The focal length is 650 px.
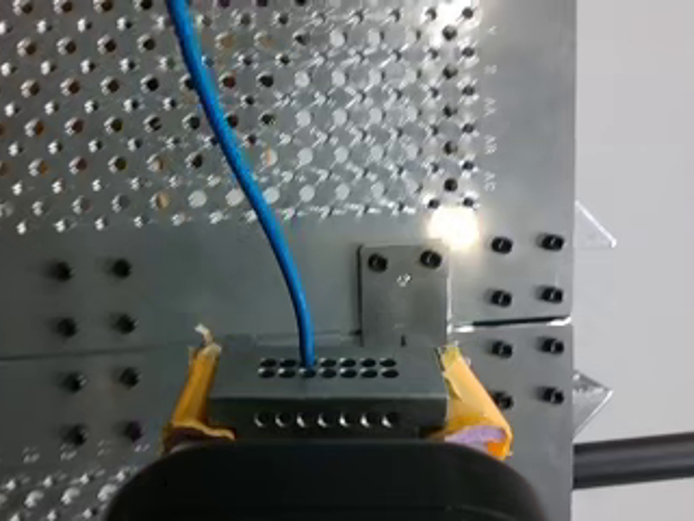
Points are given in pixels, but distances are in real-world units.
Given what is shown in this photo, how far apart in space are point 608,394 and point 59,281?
1.091 feet

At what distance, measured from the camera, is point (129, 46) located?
337mm

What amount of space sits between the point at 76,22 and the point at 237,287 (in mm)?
159

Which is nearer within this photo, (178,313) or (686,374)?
(178,313)

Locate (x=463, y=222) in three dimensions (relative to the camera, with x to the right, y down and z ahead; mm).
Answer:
(65, -21, 372)

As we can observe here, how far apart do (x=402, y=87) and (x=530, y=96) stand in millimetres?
72

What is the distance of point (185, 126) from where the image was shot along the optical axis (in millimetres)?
345

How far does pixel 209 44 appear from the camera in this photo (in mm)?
342

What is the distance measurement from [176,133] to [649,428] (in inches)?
14.07

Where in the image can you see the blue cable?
(235, 163)

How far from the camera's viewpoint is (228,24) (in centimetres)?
34.3

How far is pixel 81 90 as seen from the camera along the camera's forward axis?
336mm

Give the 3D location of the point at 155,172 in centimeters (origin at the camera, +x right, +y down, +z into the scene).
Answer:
(-10.2, -4.7, 34.5)

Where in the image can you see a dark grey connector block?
(332, 396)

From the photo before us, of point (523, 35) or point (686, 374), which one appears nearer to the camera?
point (523, 35)

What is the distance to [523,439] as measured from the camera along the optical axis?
1.280ft

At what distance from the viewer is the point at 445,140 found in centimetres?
36.5

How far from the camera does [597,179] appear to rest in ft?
1.328

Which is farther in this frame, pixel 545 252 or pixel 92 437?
pixel 545 252
